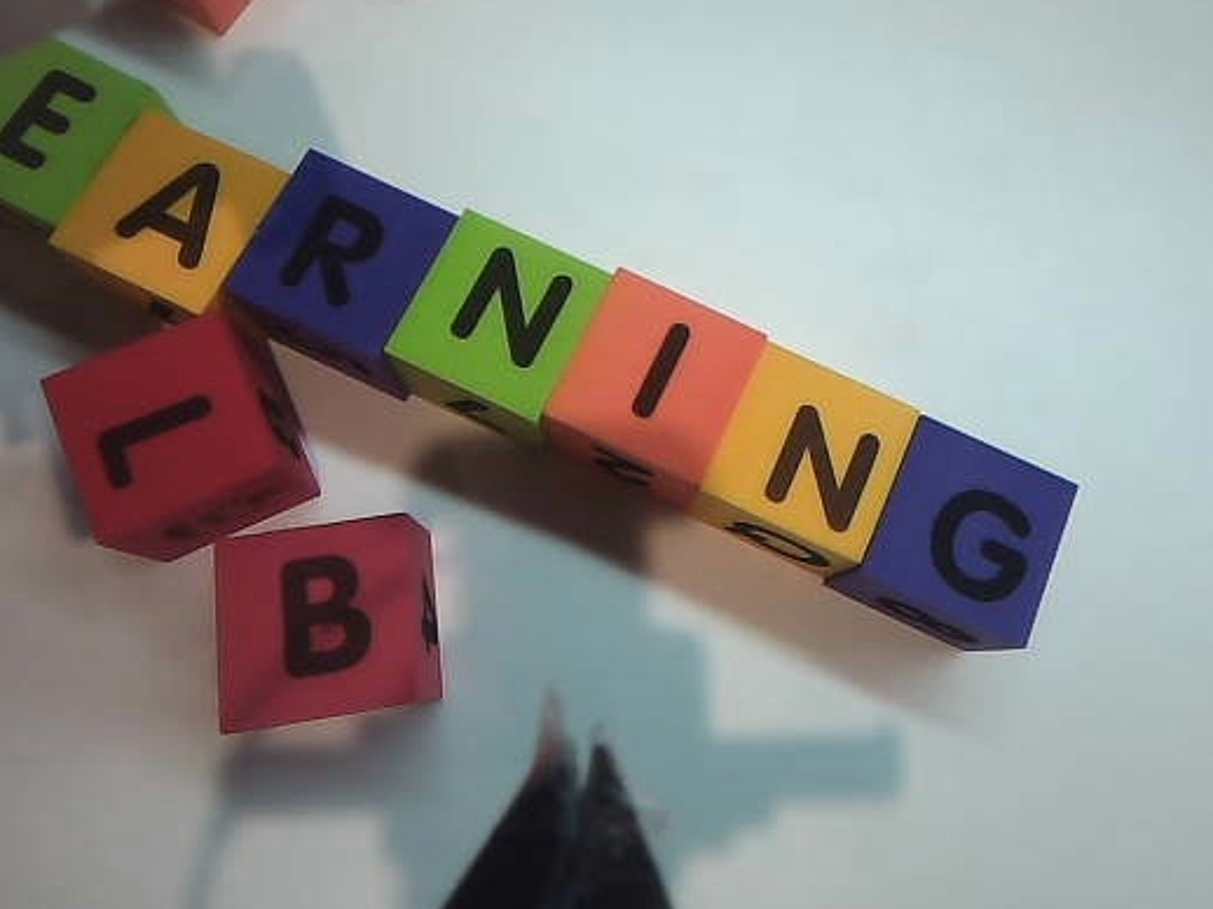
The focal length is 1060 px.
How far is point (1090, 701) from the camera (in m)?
0.345
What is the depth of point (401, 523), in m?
0.292
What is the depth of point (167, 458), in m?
0.290
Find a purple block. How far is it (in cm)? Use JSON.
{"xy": [963, 547], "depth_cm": 30.4}
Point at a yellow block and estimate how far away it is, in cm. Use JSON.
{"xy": [802, 467], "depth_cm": 30.6}
